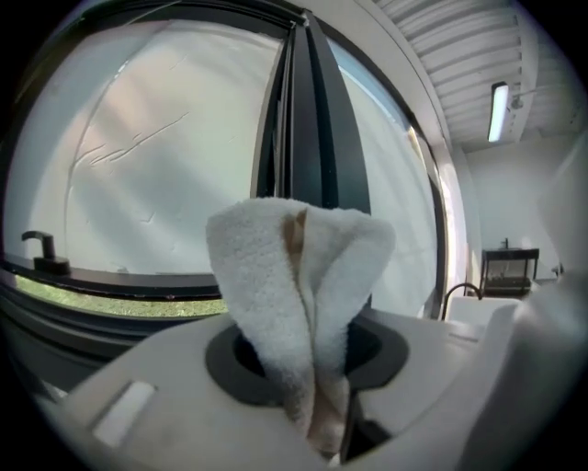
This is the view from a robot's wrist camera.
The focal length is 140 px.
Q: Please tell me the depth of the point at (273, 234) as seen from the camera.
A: About 7.4 centimetres
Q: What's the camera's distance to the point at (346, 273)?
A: About 7.5 centimetres
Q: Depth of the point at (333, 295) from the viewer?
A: About 7.3 centimetres
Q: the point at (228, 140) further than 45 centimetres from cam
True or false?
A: False
